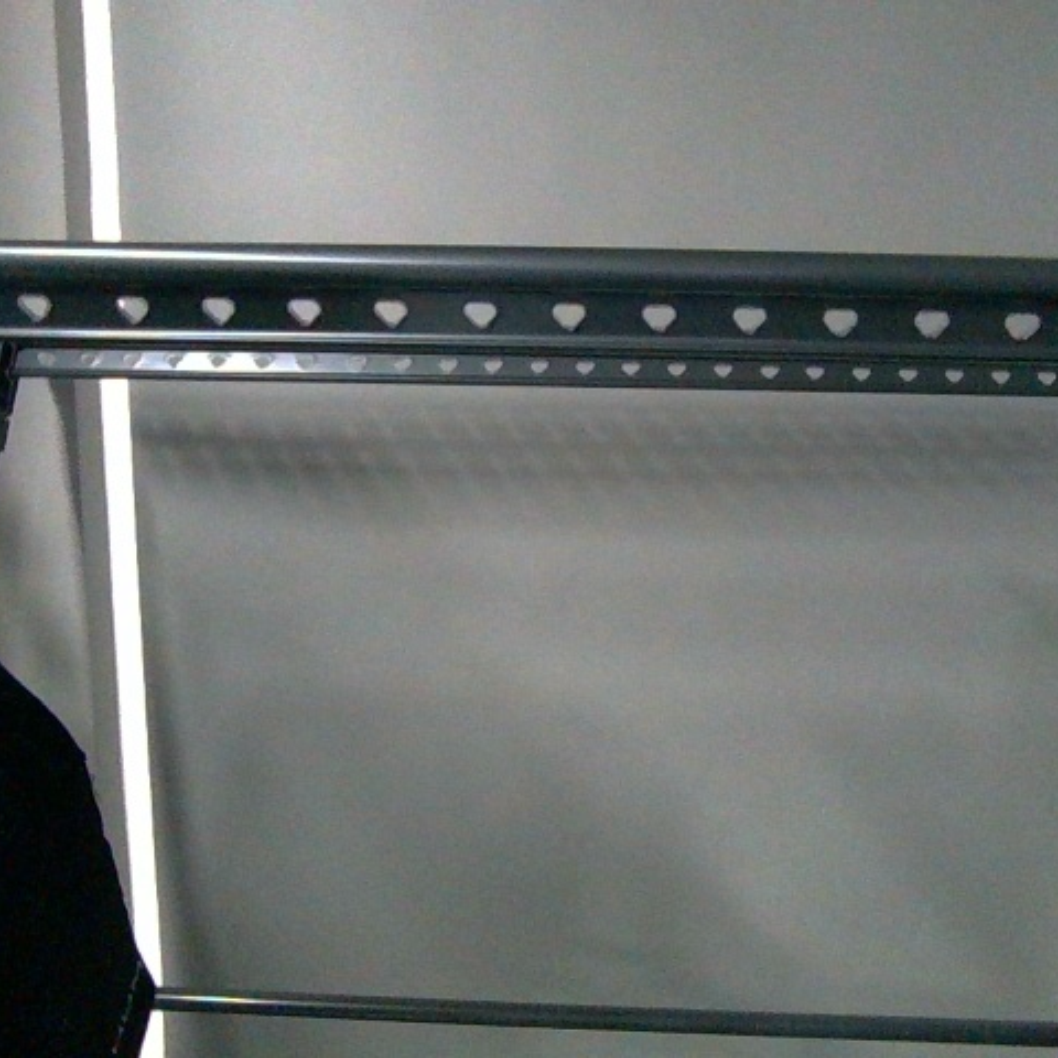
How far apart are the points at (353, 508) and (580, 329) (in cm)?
76.1
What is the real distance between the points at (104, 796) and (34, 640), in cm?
25.8
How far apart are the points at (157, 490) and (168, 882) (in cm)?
67.9
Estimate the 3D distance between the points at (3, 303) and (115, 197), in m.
0.833
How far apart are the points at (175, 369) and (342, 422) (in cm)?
21.5
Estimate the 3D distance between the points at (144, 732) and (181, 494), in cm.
37.2
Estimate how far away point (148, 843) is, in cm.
145.2
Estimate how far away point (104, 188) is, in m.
1.264
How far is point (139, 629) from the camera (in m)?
1.364
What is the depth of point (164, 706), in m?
1.306
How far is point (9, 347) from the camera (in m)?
1.111
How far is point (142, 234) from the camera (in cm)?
107.8
